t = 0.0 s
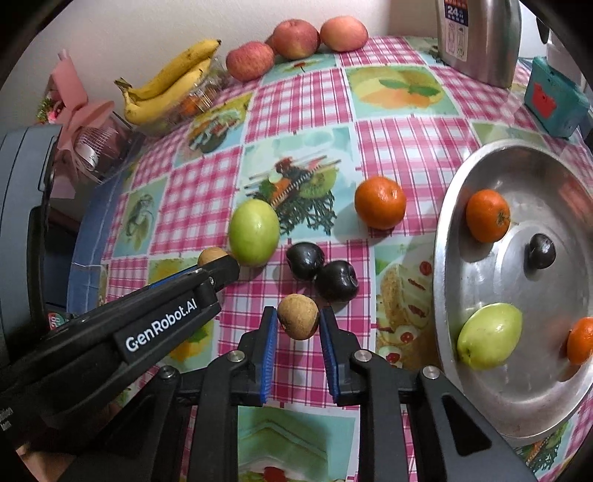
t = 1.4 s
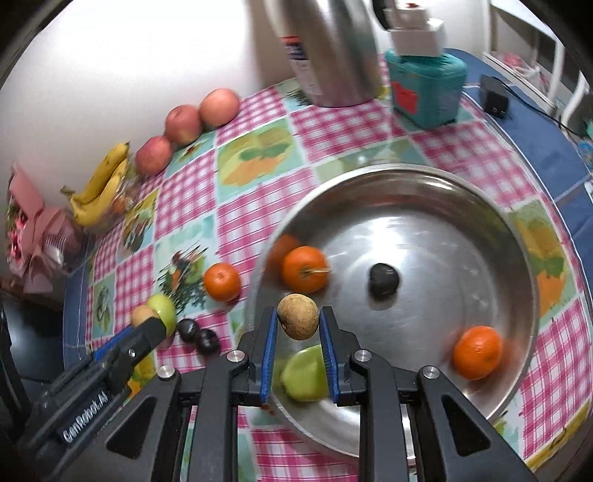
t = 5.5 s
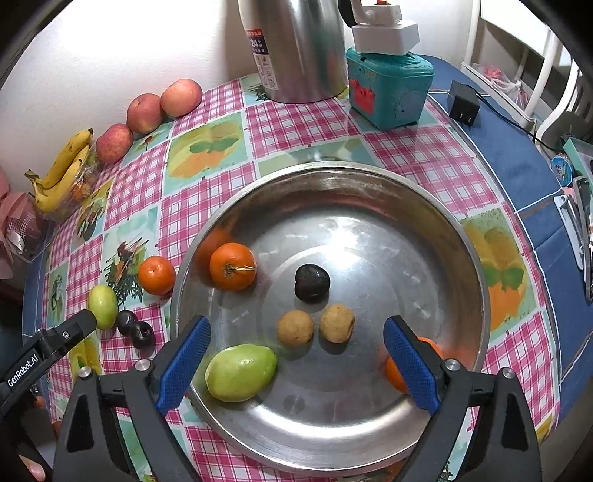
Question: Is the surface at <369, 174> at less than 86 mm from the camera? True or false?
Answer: false

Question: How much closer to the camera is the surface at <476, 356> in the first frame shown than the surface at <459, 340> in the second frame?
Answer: 49 mm

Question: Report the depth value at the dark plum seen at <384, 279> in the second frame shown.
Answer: about 154 mm

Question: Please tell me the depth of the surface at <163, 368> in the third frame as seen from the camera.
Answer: about 66 mm

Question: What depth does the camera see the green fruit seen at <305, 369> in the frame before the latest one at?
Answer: about 138 mm

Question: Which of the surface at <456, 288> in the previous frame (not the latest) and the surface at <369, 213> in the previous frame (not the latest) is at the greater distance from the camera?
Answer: the surface at <369, 213> in the previous frame (not the latest)

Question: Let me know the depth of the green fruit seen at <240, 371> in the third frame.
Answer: about 129 mm

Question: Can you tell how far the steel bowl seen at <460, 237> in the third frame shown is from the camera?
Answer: about 134 mm

